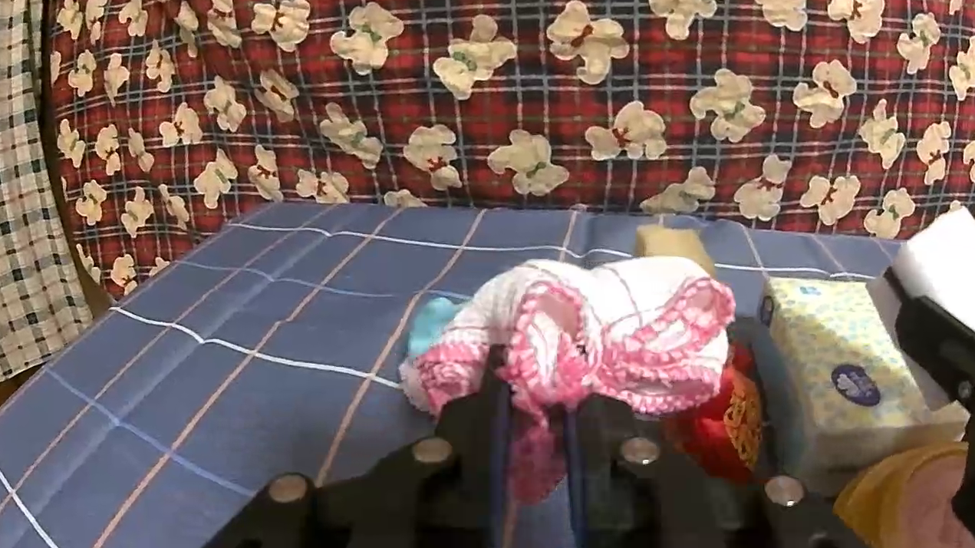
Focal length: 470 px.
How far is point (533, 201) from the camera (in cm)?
47.4
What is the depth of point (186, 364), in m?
0.231
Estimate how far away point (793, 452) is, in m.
0.166
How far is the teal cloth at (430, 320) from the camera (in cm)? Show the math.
Physical span ≈ 3.7 cm
Opposite edges: (403, 360), (447, 297)
Apparent span = √((447 − 403)² + (360 − 297)²) = 77 px
Distance from the camera = focal length × physical span ÷ apparent span = 470 × 3.7 ÷ 77 = 22.6 cm
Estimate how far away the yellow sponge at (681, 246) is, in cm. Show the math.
Physical span ≈ 4.5 cm
Opposite edges: (636, 234), (707, 254)
Apparent span = √((707 − 636)² + (254 − 234)²) = 74 px
Distance from the camera = focal length × physical span ÷ apparent span = 470 × 4.5 ÷ 74 = 28.6 cm
